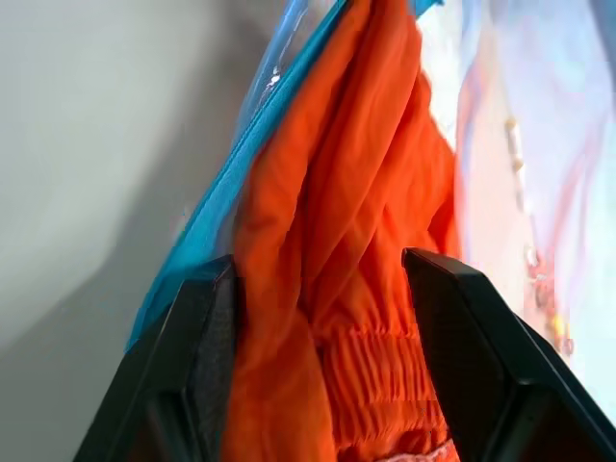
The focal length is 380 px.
the point at (71, 288) depth value: 9 cm
distance from camera to the point at (252, 319): 9 cm
estimated depth of the point at (76, 125): 10 cm
the point at (243, 171) observed depth: 10 cm
the point at (393, 104) observed depth: 12 cm
the point at (355, 227) depth value: 11 cm
the point at (141, 200) camera depth: 10 cm
